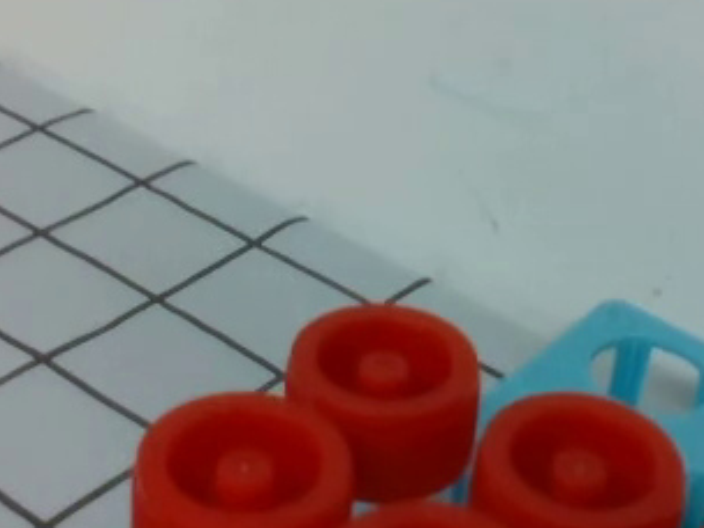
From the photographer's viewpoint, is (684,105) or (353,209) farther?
(353,209)

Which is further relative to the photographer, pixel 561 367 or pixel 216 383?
pixel 216 383

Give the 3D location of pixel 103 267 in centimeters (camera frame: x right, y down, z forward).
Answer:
(-6.9, 0.1, 39.3)

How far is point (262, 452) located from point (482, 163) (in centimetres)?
20.5

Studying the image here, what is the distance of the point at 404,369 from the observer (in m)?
0.192

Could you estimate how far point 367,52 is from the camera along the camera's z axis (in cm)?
38.0

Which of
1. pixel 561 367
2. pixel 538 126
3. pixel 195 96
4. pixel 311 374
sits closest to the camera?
pixel 311 374

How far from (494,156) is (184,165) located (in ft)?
0.392

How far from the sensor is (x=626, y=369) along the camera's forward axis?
302 millimetres

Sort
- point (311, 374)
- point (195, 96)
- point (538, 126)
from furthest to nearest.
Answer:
1. point (195, 96)
2. point (538, 126)
3. point (311, 374)

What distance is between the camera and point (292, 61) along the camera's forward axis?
0.400 m

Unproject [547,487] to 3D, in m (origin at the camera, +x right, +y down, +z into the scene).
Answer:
(0.026, 0.030, 0.186)

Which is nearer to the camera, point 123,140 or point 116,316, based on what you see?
point 116,316

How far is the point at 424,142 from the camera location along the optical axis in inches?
14.93

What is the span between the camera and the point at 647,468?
7.20 inches

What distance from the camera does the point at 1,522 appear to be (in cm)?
30.9

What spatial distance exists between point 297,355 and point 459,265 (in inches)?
7.93

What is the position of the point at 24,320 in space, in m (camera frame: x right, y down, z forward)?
(-0.085, 0.015, 0.371)

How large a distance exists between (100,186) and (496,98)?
136 millimetres

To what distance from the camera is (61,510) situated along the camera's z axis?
1.028ft

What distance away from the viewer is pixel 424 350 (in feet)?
0.642

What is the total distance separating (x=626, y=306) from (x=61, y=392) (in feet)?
0.459
